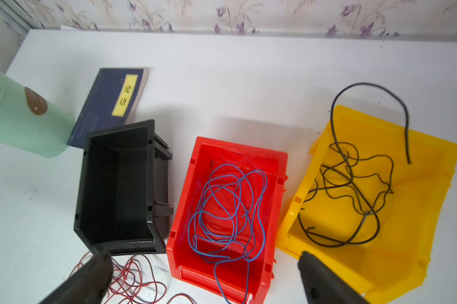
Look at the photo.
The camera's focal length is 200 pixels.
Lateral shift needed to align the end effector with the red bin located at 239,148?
Right 0.048 m
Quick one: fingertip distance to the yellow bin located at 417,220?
0.243 m
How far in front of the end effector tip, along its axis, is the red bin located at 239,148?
0.164 m
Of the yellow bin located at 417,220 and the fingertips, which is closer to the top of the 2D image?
The yellow bin located at 417,220
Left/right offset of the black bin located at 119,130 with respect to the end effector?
Left 0.129 m
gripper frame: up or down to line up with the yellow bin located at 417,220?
Down
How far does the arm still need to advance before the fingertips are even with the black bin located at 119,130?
0.221 m
